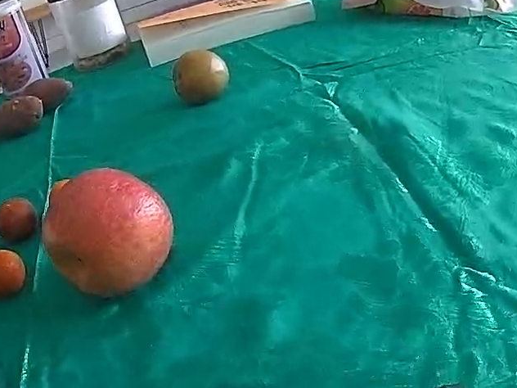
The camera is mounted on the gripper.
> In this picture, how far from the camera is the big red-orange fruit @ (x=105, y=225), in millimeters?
The depth of the big red-orange fruit @ (x=105, y=225) is 248 millimeters.
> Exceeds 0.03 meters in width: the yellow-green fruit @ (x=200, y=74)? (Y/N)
Y
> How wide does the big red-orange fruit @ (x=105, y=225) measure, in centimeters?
The true width of the big red-orange fruit @ (x=105, y=225) is 6.8 centimeters.
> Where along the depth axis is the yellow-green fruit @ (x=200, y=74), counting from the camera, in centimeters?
From the lens, the yellow-green fruit @ (x=200, y=74) is about 41.8 centimeters away.
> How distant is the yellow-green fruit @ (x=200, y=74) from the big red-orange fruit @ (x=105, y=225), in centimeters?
The estimated distance from the yellow-green fruit @ (x=200, y=74) to the big red-orange fruit @ (x=105, y=225) is 22.3 centimeters.
